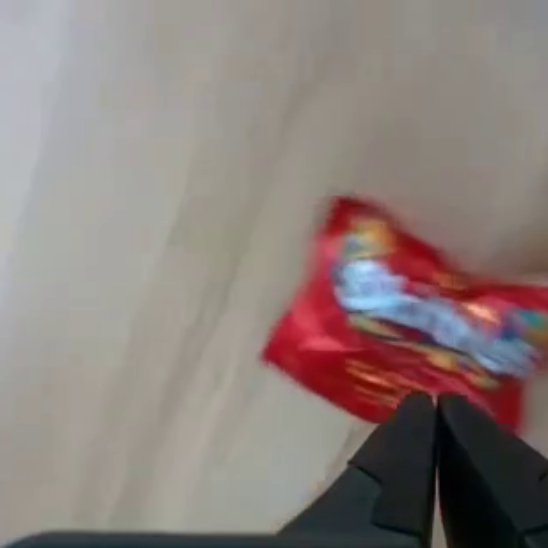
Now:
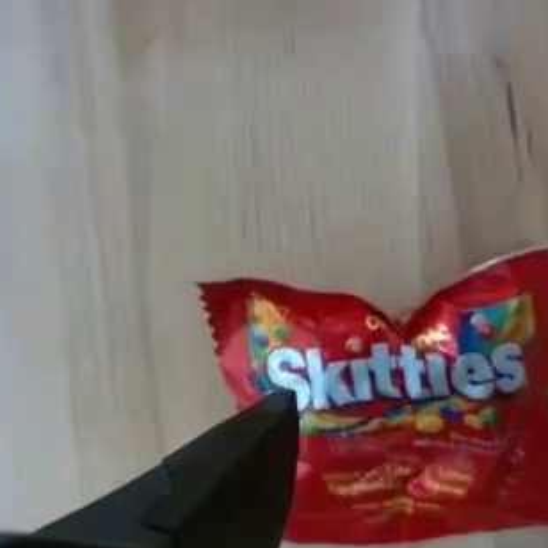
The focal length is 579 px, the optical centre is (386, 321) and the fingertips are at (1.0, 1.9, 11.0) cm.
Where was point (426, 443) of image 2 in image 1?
[432, 374]
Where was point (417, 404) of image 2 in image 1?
[440, 347]
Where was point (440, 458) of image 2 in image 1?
[438, 387]
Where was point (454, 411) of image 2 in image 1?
[463, 365]
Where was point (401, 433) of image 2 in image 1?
[417, 358]
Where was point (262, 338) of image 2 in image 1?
[356, 246]
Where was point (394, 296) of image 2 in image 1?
[466, 256]
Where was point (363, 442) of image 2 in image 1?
[387, 350]
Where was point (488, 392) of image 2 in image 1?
[495, 364]
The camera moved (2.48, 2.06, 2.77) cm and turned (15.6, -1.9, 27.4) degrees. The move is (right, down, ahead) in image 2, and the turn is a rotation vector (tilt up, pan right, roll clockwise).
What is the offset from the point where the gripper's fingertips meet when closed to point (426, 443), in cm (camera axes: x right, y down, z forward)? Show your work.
Same point in image 1: (432, 374)
Lens distortion: small
With the camera's turn undone = (432, 374) rotated by (-15.6, 1.9, -27.4) degrees = (513, 501)
Disparity in x = 513 - 426 = 87 px
Pixels from centre = 513 - 386 = 127 px
Depth = (focal length × move right - pixels from centre × move ahead) / disparity = (579 × 2.48 - 127 × 2.77) / 87 = (1435.92 - 351.79) / 87 = 1084.13 / 87 = 12.5 cm
Right of the camera = (x - centre x) × depth / focal length = (426 - 386) × 12.5 / 579 = 0.9 cm
Down from the camera = (y - centre y) × depth / focal length = (443 - 321) × 12.5 / 579 = 2.6 cm
Offset = (right, down, depth) - fingertips = (0.9, 2.6, 12.5) - (1.0, 1.9, 11.0) = (-0.1, 0.7, 1.5) cm
Is that point where the fingertips would close? maybe
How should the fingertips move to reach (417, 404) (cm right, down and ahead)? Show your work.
Same point in image 1: (440, 347)
Lens distortion: small
With the camera's turn undone = (440, 347) rotated by (-15.6, 1.9, -27.4) degrees = (506, 471)
Disparity in x = 506 - 417 = 89 px
Pixels from centre = 506 - 386 = 120 px
Depth = (focal length × move right - pixels from centre × move ahead) / disparity = (579 × 2.48 - 120 × 2.77) / 89 = (1435.92 - 332.4) / 89 = 1103.52 / 89 = 12.4 cm
Right of the camera = (x - centre x) × depth / focal length = (417 - 386) × 12.4 / 579 = 0.7 cm
Down from the camera = (y - centre y) × depth / focal length = (404 - 321) × 12.4 / 579 = 1.8 cm
Offset = (right, down, depth) - fingertips = (0.7, 1.8, 12.4) - (1.0, 1.9, 11.0) = (-0.3, -0.1, 1.4) cm
Is that point where the fingertips would close? maybe
